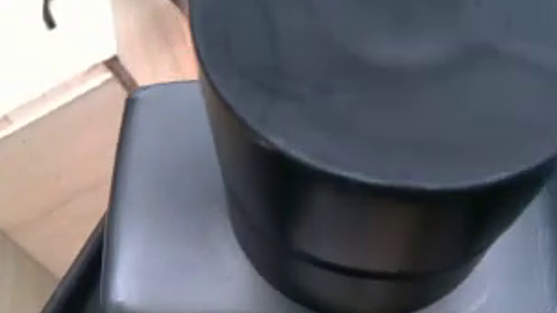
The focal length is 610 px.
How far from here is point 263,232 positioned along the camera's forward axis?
6.0cm

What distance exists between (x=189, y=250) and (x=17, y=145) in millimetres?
713

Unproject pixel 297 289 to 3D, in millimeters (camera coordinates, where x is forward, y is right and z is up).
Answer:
(67, 2, -15)

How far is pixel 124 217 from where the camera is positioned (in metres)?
0.076

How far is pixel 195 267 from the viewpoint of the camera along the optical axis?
0.239ft

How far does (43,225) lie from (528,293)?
2.597ft

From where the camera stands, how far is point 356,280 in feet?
0.194

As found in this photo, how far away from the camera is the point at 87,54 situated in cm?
69.2

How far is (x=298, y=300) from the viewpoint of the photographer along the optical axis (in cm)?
6.9

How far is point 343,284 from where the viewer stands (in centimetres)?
6.0

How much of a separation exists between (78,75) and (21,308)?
0.936 feet

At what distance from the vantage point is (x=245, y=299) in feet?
0.232

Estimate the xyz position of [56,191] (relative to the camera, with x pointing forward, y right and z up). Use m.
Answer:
(0.764, -0.285, -0.046)

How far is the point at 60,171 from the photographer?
749 mm

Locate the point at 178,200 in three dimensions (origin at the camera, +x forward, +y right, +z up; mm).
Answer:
(77, -13, -6)
